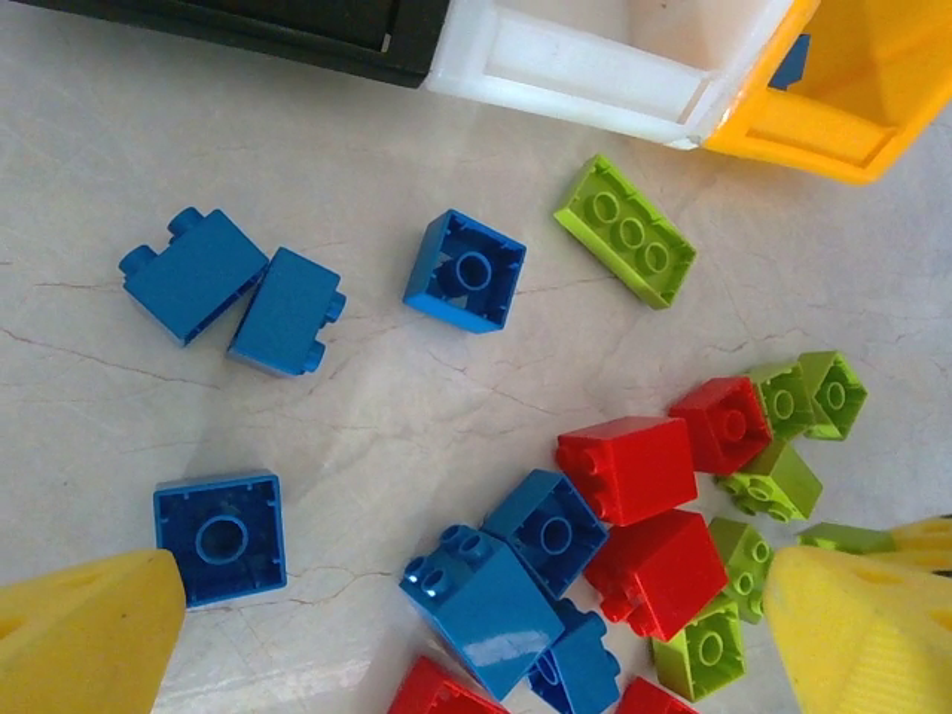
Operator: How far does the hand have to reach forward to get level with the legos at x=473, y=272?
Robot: 4.9 in
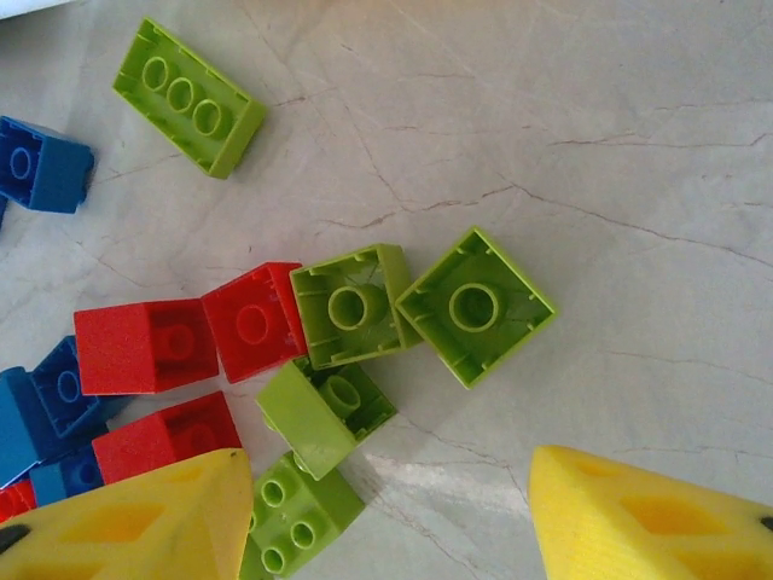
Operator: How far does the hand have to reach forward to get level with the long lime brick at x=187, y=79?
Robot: 4.9 in
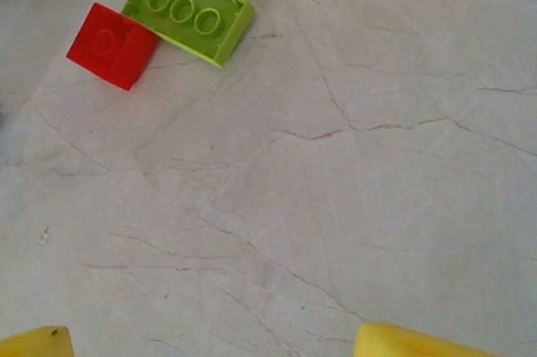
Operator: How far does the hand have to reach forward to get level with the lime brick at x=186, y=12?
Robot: 7.3 in
